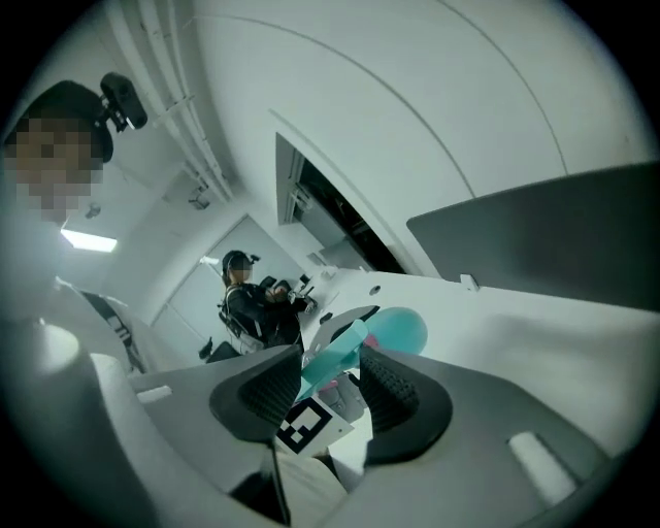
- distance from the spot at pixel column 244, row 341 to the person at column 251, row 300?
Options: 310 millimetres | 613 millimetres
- 310 millimetres
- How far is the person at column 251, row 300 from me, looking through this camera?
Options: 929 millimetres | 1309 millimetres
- 929 millimetres
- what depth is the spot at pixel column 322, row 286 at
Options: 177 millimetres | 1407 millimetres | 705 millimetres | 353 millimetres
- 1407 millimetres
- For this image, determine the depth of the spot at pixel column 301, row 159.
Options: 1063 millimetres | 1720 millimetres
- 1063 millimetres
